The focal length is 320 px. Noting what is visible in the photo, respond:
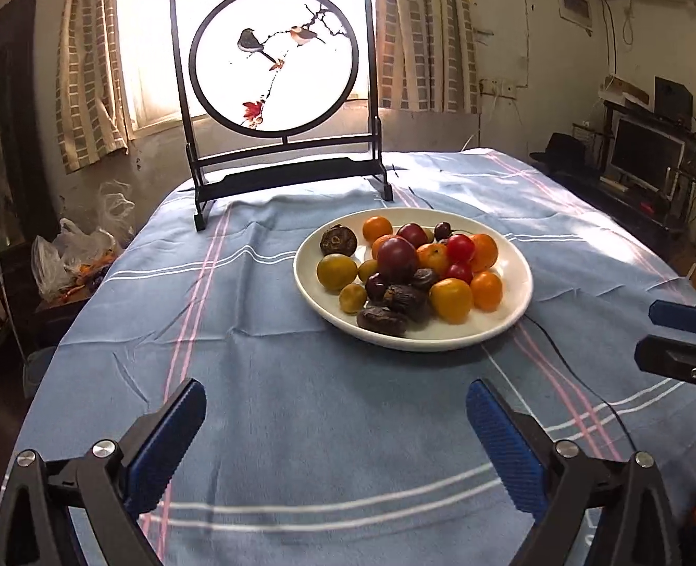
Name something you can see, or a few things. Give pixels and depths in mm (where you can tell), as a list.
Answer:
- black-framed bird screen (276,65): 454 mm
- blue striped tablecloth (287,393): 238 mm
- dark plum (396,259): 292 mm
- white plate (505,330)

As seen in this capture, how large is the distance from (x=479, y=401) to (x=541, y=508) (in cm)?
5.0

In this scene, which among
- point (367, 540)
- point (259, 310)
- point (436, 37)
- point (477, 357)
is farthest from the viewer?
point (436, 37)

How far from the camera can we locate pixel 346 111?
3.772 ft

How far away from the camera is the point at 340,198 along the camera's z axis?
0.58m

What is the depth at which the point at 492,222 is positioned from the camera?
0.47 meters

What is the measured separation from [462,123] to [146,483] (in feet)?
4.83

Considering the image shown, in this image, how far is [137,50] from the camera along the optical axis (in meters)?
0.86

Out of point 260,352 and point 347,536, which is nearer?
point 347,536

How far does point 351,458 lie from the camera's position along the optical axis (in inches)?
7.60

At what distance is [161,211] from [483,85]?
1339mm

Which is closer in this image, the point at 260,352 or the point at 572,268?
the point at 260,352

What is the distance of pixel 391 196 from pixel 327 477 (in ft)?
1.61

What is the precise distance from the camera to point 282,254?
16.28 inches

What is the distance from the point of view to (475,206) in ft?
1.75

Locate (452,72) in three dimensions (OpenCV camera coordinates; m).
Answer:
(0.393, -0.781, 0.957)

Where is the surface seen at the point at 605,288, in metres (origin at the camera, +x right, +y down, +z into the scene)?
(0.331, 0.004, 0.314)

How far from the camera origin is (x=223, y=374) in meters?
0.25
